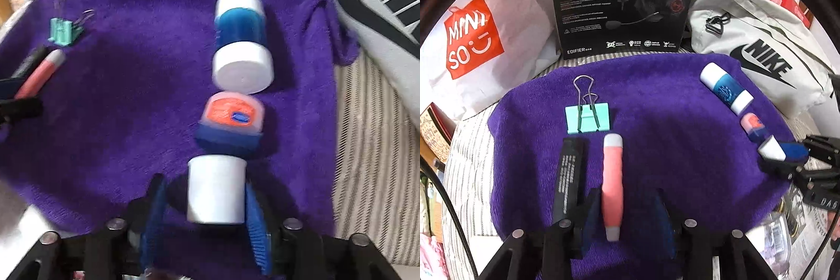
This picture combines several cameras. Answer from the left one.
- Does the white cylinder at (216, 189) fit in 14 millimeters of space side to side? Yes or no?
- no
